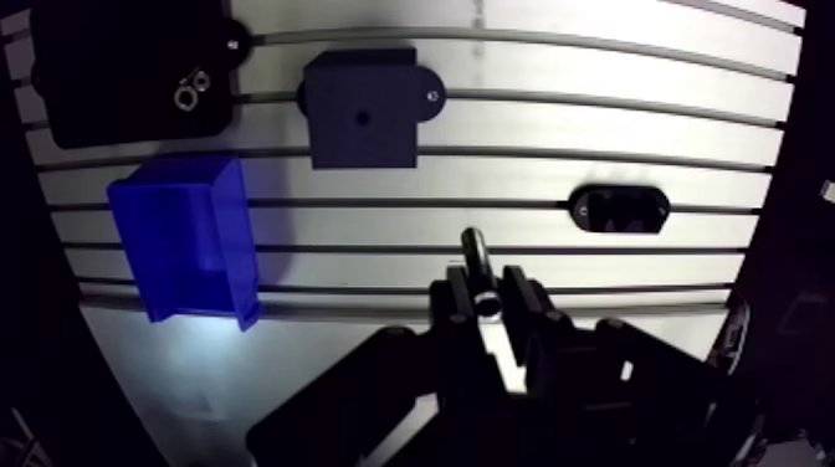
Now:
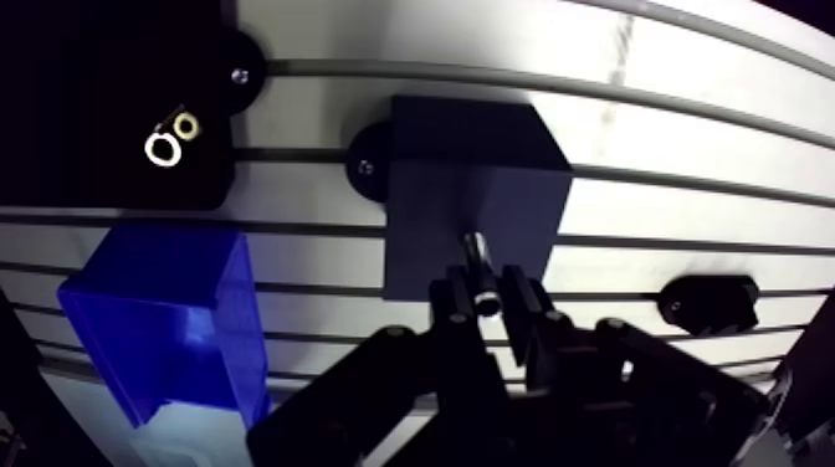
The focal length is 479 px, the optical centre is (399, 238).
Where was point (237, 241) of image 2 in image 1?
[233, 162]
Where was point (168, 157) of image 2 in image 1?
[189, 102]
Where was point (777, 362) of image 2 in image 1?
[726, 290]
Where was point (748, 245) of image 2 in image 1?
[647, 158]
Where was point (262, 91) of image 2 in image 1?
[248, 56]
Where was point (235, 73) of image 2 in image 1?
[229, 43]
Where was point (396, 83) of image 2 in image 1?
[327, 43]
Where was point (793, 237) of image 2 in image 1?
[692, 150]
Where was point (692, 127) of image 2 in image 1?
[552, 53]
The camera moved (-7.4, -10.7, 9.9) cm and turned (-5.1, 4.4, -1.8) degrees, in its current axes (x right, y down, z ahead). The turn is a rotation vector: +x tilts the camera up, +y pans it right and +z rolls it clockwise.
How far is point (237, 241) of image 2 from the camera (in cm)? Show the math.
In image 1: (233, 162)
Lens distortion: too large to triangulate
Depth ≈ 27.4 cm
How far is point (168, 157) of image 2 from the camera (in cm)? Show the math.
In image 1: (189, 102)
Lens distortion: too large to triangulate
Depth ≈ 24.3 cm
